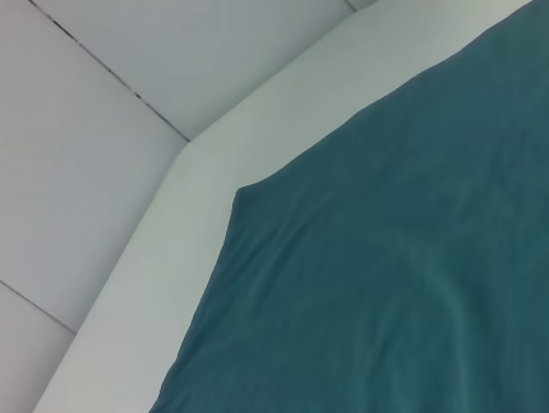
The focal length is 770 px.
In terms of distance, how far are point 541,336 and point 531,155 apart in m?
0.15

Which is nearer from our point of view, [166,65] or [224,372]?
[224,372]

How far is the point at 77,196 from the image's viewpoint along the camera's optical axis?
1115 millimetres

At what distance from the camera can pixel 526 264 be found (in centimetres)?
40.8

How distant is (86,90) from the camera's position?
1180mm

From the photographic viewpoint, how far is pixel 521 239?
0.43m

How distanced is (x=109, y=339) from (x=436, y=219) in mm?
508

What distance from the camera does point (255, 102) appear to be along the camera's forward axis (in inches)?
43.26

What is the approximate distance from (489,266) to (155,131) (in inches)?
34.62

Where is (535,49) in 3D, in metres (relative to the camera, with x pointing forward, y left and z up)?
(0.561, -0.189, 0.114)

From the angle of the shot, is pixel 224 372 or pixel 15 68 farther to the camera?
pixel 15 68

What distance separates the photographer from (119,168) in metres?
1.18

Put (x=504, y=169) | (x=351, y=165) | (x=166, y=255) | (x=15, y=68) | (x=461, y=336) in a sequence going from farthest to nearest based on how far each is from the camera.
(x=15, y=68), (x=166, y=255), (x=351, y=165), (x=504, y=169), (x=461, y=336)

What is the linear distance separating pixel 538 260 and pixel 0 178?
0.82 meters

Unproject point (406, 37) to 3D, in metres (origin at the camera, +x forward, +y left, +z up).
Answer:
(0.798, -0.136, 0.173)

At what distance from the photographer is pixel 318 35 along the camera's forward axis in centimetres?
105.2

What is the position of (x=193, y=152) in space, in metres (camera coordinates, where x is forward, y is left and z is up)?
(1.192, 0.124, 0.082)

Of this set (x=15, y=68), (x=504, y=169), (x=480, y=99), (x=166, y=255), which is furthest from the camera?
(x=15, y=68)

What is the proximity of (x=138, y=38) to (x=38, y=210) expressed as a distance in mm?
290

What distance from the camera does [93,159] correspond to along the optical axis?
1.15 meters

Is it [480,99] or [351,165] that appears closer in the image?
[480,99]

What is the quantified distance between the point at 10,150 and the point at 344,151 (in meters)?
0.55

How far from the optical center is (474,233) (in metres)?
0.47
